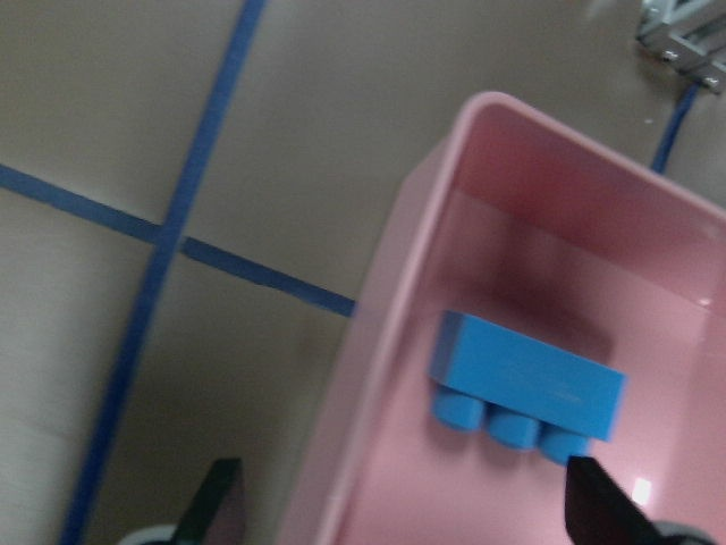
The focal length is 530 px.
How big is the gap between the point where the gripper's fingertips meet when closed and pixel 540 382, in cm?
13.3

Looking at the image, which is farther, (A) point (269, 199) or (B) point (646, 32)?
(B) point (646, 32)

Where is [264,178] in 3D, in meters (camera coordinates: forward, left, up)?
(0.285, 0.055, 0.052)

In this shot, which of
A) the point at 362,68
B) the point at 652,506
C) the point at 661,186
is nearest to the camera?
the point at 661,186

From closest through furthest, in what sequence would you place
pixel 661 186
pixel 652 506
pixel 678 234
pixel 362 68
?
pixel 661 186
pixel 678 234
pixel 362 68
pixel 652 506

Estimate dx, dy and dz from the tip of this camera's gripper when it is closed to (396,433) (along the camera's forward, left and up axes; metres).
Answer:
(0.135, -0.005, -0.031)

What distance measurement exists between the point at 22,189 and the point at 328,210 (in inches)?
6.14

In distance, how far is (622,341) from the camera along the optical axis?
311mm

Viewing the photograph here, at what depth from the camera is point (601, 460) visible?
309 millimetres

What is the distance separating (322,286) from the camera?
0.952ft

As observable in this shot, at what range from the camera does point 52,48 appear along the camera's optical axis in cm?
26.7

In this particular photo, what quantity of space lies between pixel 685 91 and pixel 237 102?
26.4cm

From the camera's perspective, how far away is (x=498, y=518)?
30.4 centimetres

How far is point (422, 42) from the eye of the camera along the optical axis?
0.294 m

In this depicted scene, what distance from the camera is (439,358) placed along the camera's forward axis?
28.1cm

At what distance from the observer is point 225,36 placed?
27.9 cm

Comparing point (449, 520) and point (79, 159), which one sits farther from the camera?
point (449, 520)

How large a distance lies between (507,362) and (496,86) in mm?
155

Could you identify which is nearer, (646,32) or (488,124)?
(488,124)

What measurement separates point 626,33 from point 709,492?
28.0 cm

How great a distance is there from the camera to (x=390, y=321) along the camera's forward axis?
210 mm

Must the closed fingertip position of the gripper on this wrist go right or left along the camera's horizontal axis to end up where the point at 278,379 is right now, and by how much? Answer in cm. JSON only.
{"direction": "left", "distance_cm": 6.0}

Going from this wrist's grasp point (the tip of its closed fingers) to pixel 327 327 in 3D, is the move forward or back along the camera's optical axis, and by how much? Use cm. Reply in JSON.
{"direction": "forward", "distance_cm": 13.1}

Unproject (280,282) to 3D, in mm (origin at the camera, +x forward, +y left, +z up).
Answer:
(286, 46, -4)

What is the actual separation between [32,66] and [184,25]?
0.079 m

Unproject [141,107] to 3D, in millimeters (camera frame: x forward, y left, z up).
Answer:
(274, 117, 87)

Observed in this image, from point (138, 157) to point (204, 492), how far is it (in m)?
0.205
